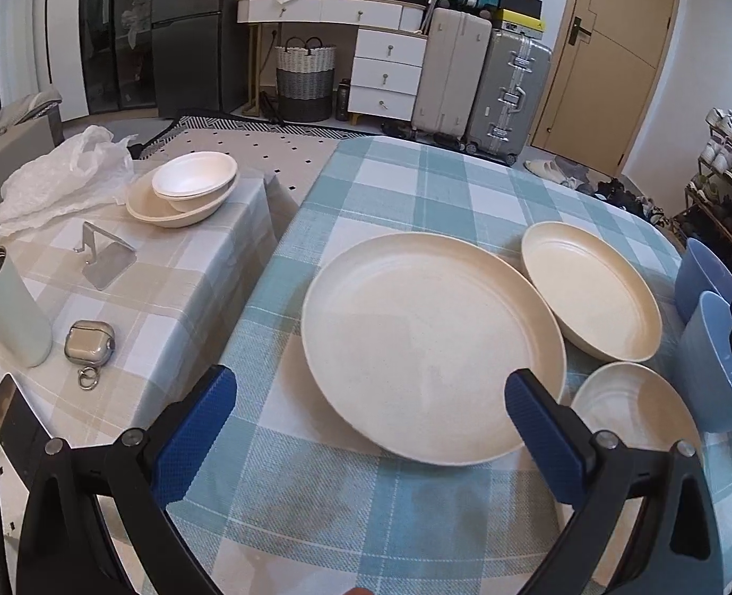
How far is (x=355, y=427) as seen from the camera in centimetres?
20.7

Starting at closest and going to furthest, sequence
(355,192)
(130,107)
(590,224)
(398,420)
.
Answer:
(398,420), (355,192), (590,224), (130,107)

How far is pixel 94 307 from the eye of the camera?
1.197 feet

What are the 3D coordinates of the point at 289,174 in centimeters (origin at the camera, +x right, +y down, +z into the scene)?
(-38.5, -60.4, 151.0)

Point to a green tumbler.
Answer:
(4, 309)

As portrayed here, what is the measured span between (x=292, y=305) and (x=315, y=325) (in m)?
0.044

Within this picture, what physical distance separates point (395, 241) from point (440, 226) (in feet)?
0.357

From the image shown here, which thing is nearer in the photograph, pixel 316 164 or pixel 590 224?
pixel 590 224

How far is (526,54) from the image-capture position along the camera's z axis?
1380 millimetres

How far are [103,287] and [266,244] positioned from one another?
36.3 cm

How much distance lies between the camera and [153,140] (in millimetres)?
1690

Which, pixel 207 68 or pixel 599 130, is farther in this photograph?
pixel 599 130

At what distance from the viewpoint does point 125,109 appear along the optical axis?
6.814 feet

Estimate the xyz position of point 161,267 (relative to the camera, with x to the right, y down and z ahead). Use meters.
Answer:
(-0.319, -0.042, 0.435)

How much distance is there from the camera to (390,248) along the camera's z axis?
1.102 ft

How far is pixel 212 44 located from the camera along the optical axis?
1527 mm

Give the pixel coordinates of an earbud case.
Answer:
(89, 343)

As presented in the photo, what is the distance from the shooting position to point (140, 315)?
377 millimetres

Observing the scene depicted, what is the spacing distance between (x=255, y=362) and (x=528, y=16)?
2293mm
